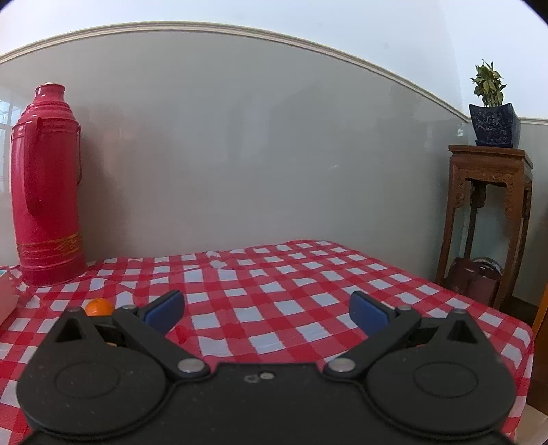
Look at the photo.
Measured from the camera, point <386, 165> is 72 centimeters away.
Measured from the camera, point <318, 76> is 58 centimeters away.
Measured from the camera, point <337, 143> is 64 centimeters away.
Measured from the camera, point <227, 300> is 34 centimeters away.
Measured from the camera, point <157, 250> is 52 centimeters away.
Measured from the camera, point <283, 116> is 57 centimeters away.
